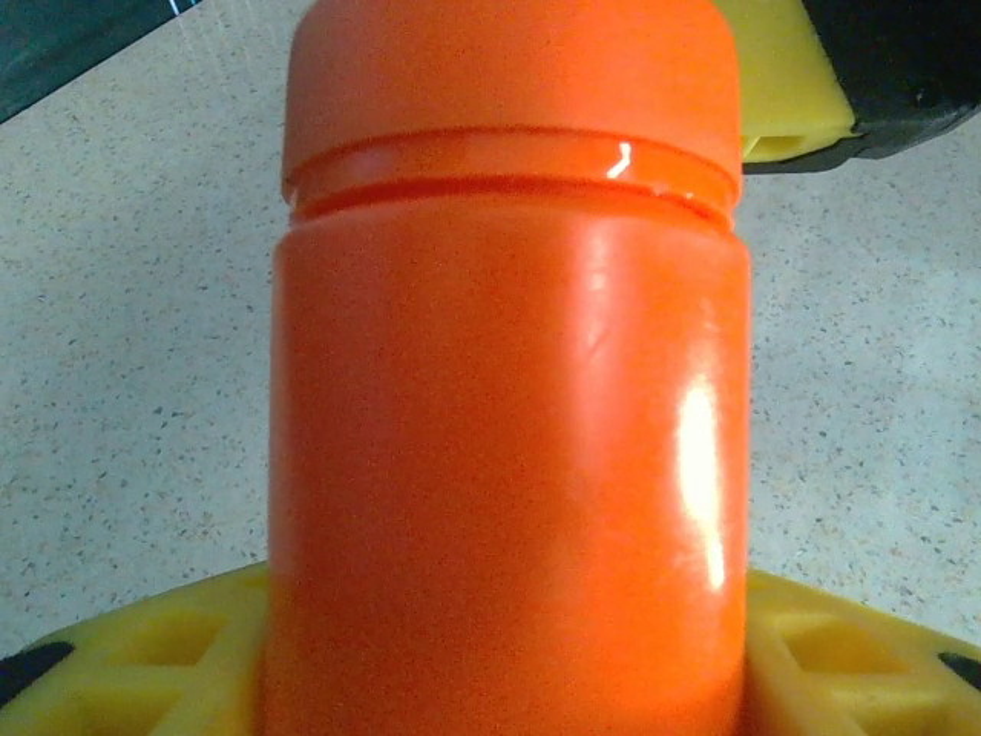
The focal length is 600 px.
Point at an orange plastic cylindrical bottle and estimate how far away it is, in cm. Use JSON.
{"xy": [512, 292], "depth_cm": 5.2}
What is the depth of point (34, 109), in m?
0.412
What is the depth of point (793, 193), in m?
0.390
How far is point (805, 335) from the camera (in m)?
0.331
